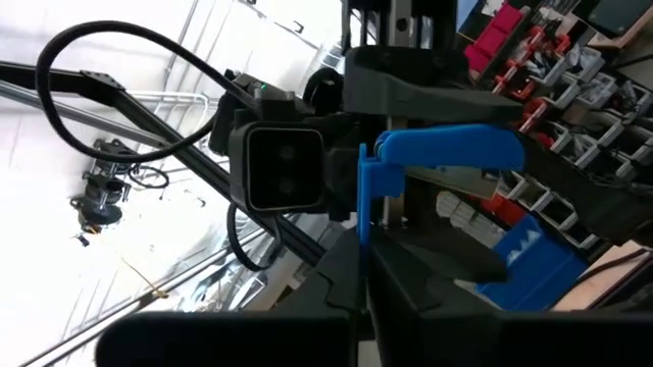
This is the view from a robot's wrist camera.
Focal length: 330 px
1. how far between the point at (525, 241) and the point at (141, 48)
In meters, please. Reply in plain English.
distance from the point at (525, 241) to the point at (141, 48) is roughly 2.89 meters
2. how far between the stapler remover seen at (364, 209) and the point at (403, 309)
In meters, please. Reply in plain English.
distance from the stapler remover seen at (364, 209) to the point at (403, 309) is roughly 0.04 meters
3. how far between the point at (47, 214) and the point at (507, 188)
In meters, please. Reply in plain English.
distance from the point at (47, 214) to the point at (507, 188) is roughly 3.21 meters
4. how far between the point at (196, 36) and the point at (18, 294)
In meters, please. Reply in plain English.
distance from the point at (196, 36) to the point at (18, 294) is roughly 2.42 meters
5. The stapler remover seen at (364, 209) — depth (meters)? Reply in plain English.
The stapler remover seen at (364, 209) lies at roughly 0.10 meters from the camera.
